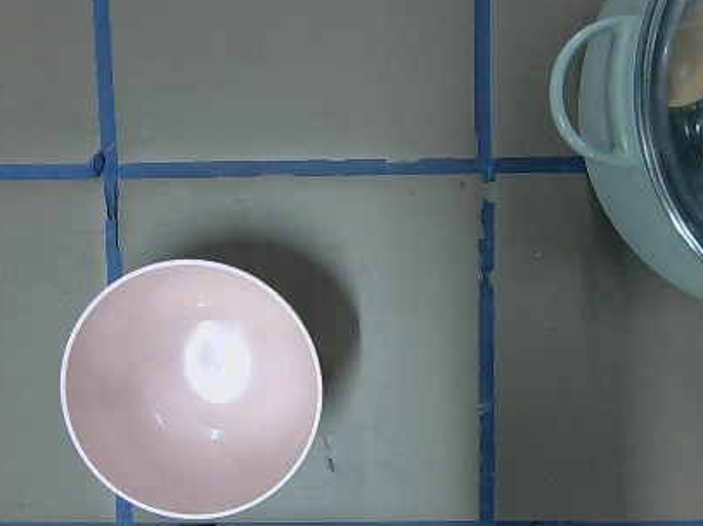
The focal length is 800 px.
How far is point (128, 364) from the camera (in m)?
0.489
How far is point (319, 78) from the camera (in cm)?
50.5
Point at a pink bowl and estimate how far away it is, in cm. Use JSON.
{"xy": [189, 367], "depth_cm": 51.4}
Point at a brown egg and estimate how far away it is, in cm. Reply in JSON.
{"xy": [700, 56], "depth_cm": 42.6}
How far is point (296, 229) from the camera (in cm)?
51.5
